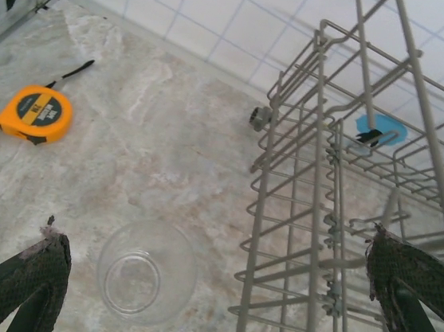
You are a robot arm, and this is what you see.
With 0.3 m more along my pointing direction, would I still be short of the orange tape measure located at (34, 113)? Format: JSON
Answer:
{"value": false}
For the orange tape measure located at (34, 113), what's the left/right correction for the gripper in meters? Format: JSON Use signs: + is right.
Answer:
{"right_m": -0.185}
